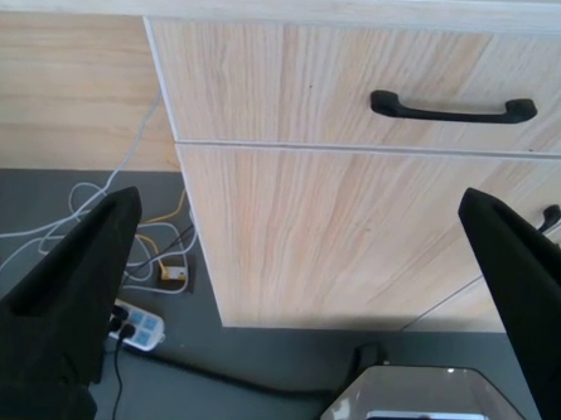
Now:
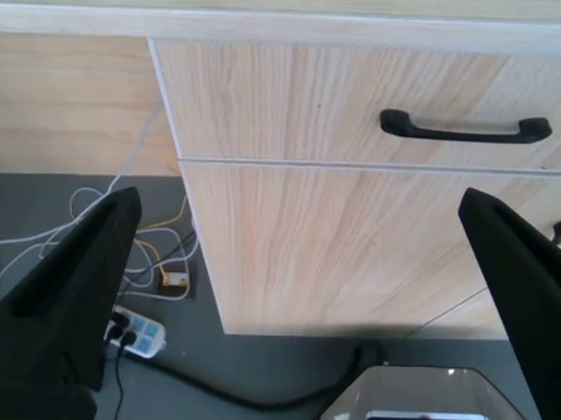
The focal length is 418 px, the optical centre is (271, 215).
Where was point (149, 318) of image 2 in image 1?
[148, 311]
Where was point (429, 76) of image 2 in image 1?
[416, 56]
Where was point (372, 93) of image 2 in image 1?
[362, 74]
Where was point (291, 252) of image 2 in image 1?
[287, 240]
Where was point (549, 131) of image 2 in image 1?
[534, 112]
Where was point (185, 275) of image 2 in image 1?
[184, 269]
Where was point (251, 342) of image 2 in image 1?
[249, 335]
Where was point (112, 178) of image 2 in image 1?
[110, 173]
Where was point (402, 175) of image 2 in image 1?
[394, 159]
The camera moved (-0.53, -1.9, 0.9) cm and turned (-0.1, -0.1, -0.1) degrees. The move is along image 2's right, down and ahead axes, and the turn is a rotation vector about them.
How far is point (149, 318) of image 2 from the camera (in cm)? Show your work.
Same point in image 1: (148, 311)
Lens distortion: small
Without the rotation = (148, 311) rotated by (0.1, 0.1, 0.1) degrees = (149, 310)
Disparity in y = 310 - 318 = -8 px, too small to triangulate
Depth ≈ 111.7 cm
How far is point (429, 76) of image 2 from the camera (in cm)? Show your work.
Same point in image 1: (416, 56)
Lens distortion: small
Without the rotation = (416, 56) rotated by (0.1, 0.1, 0.1) degrees = (417, 55)
Disparity in y = 55 - 76 = -21 px
Pixels from centre = 55 - 215 = -160 px
Depth = (focal length × move down - pixels from centre × move ahead) / disparity = (418 × (-1.9) - (-160) × 0.9) / (-21) = (-794.2 - (-144)) / (-21) = -650.2 / (-21) = 31.0 cm
